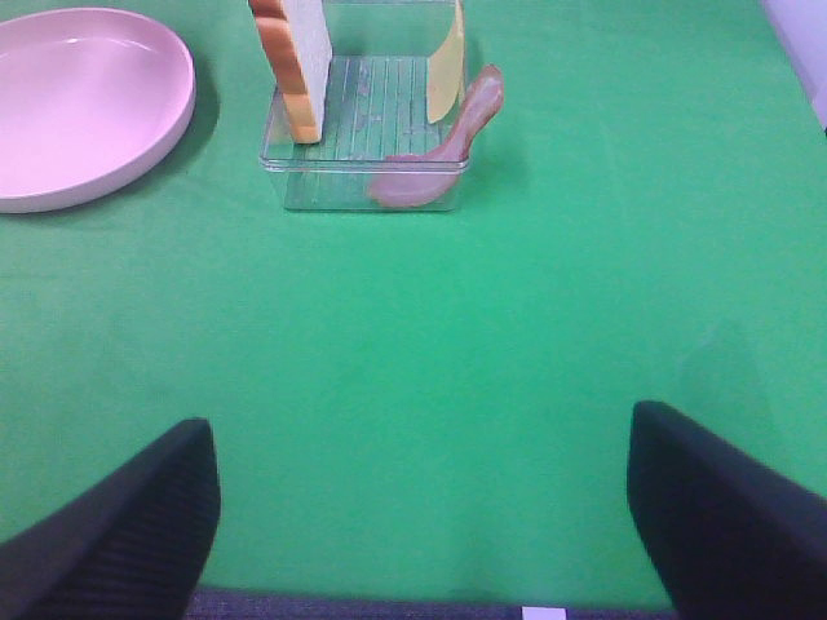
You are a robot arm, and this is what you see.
the bread slice left-right relation to gripper: left
the bread slice ahead of fingertips along the approach axis: 332 millimeters
Up or down in image to aim the jaws at the bread slice: up
